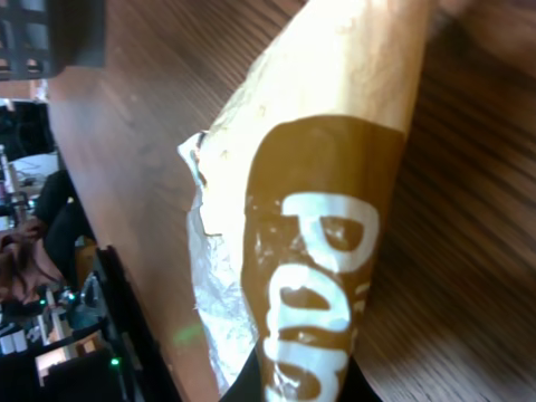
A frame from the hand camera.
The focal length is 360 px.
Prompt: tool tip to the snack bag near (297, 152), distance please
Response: It's 51mm.

